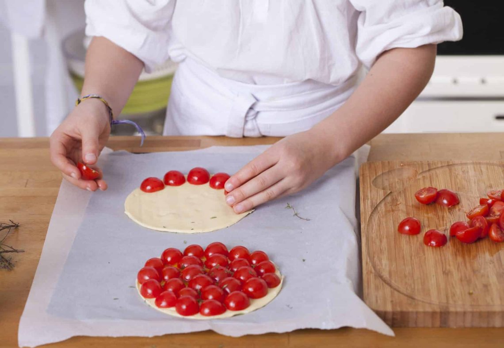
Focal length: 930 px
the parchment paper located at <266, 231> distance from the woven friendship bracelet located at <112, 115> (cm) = 27.4
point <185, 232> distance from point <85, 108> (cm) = 21.6
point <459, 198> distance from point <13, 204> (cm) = 52.5
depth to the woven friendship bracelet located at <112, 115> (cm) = 118.8
